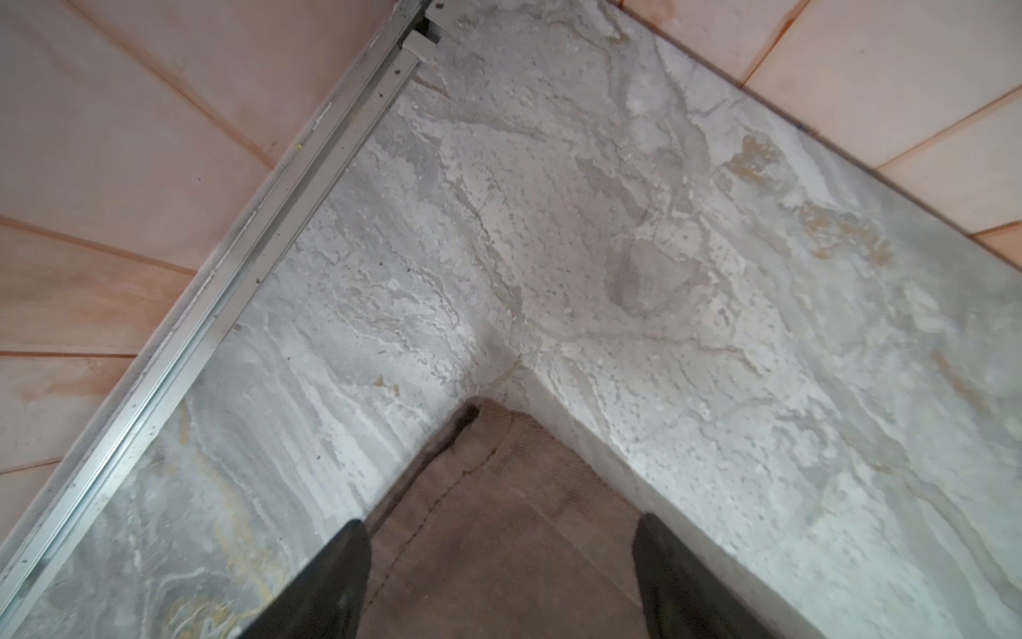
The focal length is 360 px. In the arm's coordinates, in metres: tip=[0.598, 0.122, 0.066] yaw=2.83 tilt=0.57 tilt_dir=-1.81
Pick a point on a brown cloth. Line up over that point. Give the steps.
Brown cloth: pixel (502, 531)
Going straight down, the gripper lands at: (501, 480)
Gap right in the image ~ 0.000 m
Gap up in the image ~ -0.018 m
Image right, in the arm's axes = (cos(yaw), sin(yaw)) = (cos(2.83), sin(2.83)) = (-0.952, 0.307)
Image up, in the arm's axes = (-sin(yaw), cos(yaw)) = (-0.307, -0.952)
Move = gap right * image right + gap up * image up = 0.000 * (-0.952, 0.307) + (-0.018) * (-0.307, -0.952) = (0.006, 0.017) m
New position = tip + move = (0.598, 0.122) + (0.006, 0.017) = (0.604, 0.139) m
Distance to move = sqrt(0.006**2 + 0.017**2) = 0.018 m
Lined up already (within 0.02 m)? 0.018 < 0.02, so yes
